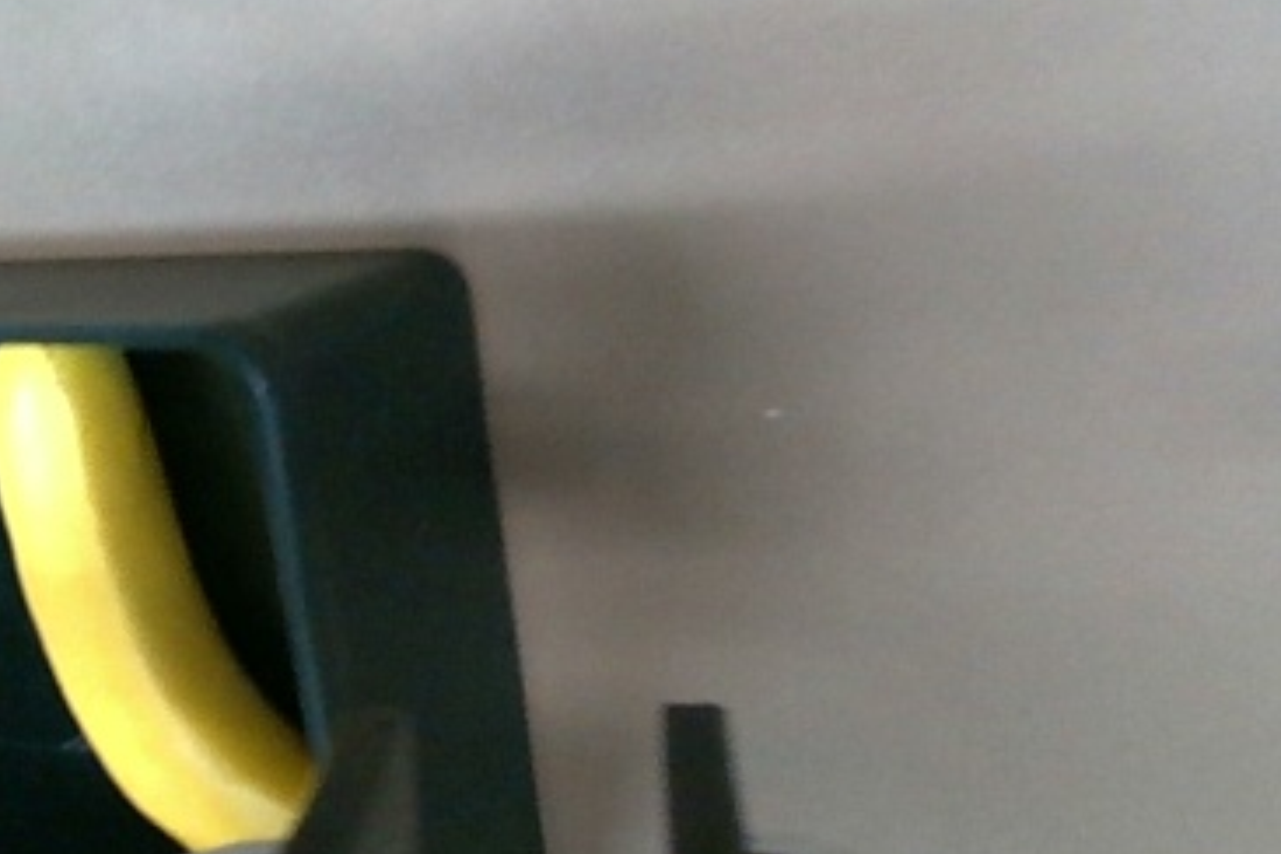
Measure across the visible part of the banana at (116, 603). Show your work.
Actual span ≈ 4.1 cm
Opposite edges: (40, 639), (189, 569)
Span in pixels = sqrt((189 - 40)^2 + (639 - 569)^2) = 165 px
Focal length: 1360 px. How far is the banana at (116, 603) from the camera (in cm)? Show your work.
Depth = focal length * actual span / span in pixels = 1360 * 4.1 / 165 = 33.8 cm
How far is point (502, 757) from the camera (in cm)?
34.2
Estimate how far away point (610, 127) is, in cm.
31.2
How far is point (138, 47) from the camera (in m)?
0.351
